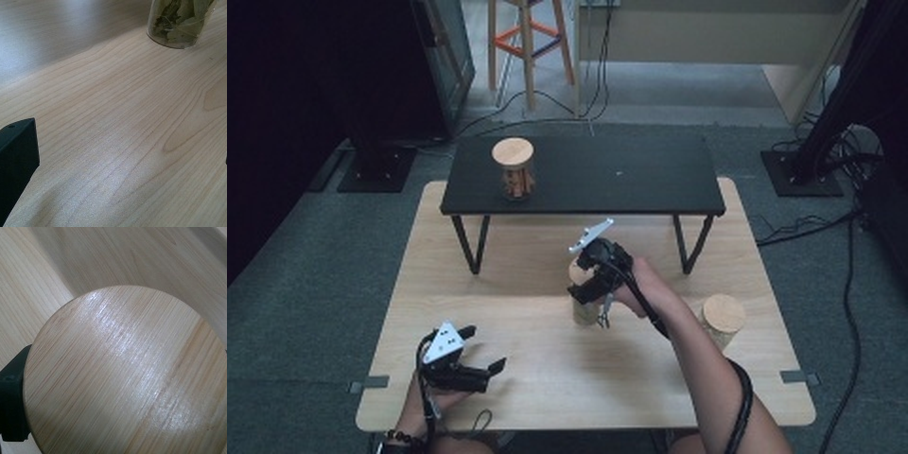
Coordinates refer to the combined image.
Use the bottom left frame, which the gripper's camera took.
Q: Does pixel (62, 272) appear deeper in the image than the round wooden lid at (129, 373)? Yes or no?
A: yes
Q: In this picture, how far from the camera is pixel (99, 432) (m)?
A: It's about 0.064 m away.
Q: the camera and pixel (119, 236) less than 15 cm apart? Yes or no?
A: no
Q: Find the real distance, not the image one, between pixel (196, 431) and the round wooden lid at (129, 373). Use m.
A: approx 0.029 m
